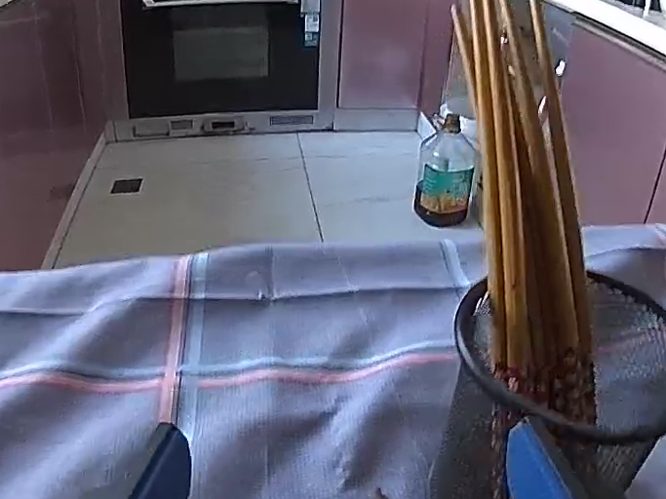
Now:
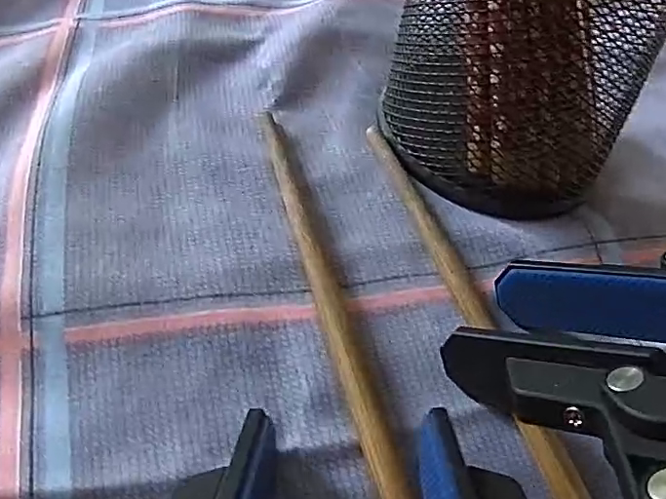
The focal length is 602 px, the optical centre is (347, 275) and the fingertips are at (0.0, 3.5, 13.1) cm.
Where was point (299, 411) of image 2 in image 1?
out of view
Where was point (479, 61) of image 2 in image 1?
[501, 477]
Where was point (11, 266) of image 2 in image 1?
out of view
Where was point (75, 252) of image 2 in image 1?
out of view
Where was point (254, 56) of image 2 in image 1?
[329, 430]
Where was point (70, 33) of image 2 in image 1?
[175, 390]
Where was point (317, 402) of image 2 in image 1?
out of view
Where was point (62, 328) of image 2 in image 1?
out of view
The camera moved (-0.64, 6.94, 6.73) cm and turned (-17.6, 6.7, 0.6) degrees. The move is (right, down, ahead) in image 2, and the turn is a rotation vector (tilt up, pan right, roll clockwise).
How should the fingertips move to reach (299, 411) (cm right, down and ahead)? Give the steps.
Same point in image 1: out of view, so can't triangulate
Estimated depth ≈ 13.4 cm
Right of the camera = (x − centre x) × depth ÷ focal length = (299 − 347) × 13.4 ÷ 602 = -1.1 cm
Down from the camera = (y − centre y) × depth ÷ focal length = (411 − 275) × 13.4 ÷ 602 = 3.0 cm
From the fingertips = (right, down, depth) − fingertips = (-1.1, 3.0, 13.4) − (0.0, 3.5, 13.1) = (-1.1, -0.5, 0.3) cm
Between the fingers? yes
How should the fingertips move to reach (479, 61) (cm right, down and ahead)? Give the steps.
Same point in image 1: (501, 477)
Lens distortion: too large to triangulate
Estimated depth ≈ 15.0 cm
Right of the camera ≈ 3.5 cm
Down from the camera ≈ -5.7 cm
From the fingertips = (right, down, depth) − fingertips = (3.5, -5.7, 15.0) − (0.0, 3.5, 13.1) = (3.5, -9.2, 1.9) cm
Between the fingers? no
